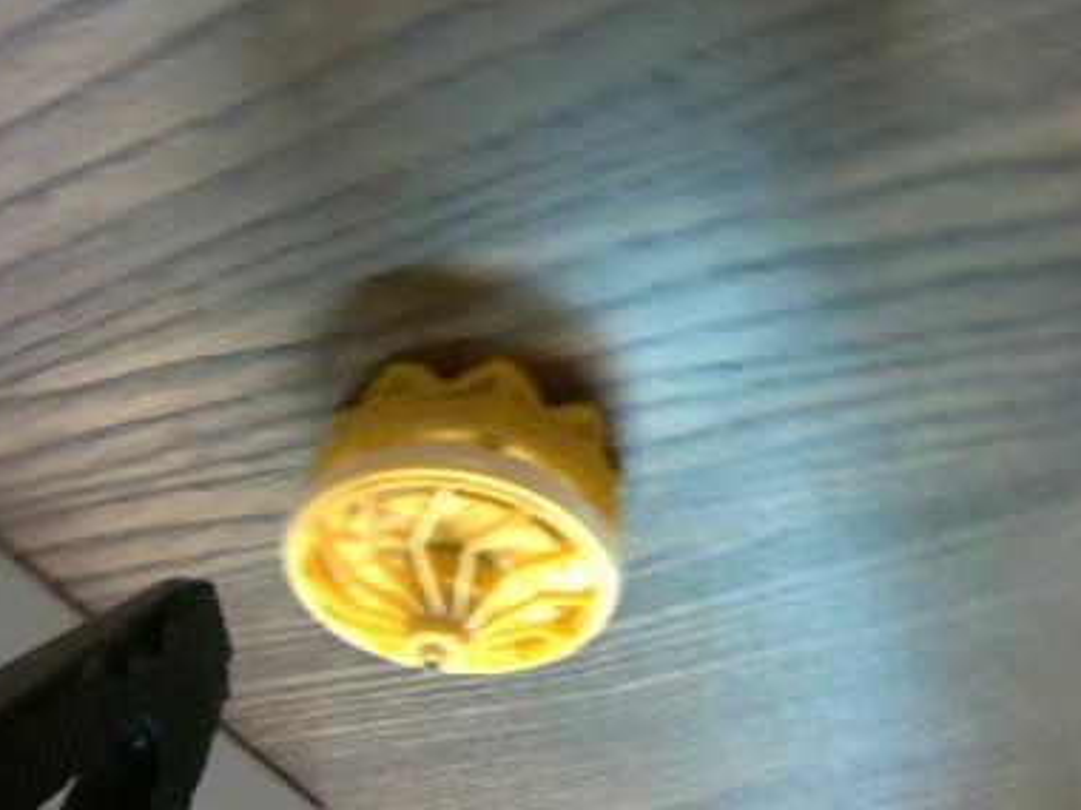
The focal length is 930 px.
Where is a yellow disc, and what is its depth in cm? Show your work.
Location: (453, 538)
Endpoints: (297, 517), (615, 517)
Size in the image = 615 − 297 = 318 px
True size ≈ 4.6 cm
Depth = focal length × true size / size in the image = 930 × 4.6 / 318 = 13.5 cm
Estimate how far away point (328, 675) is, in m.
0.198
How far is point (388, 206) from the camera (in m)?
0.129
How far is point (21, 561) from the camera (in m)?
0.177
